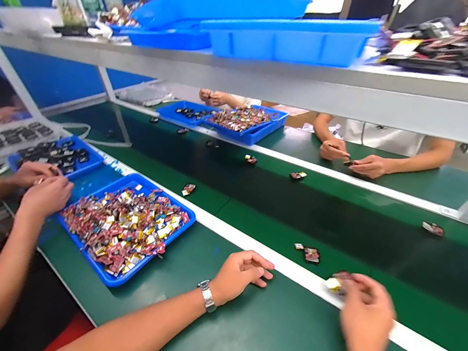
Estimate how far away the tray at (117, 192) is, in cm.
55.9
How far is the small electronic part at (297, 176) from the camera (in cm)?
73.8
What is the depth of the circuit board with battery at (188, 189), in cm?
67.8
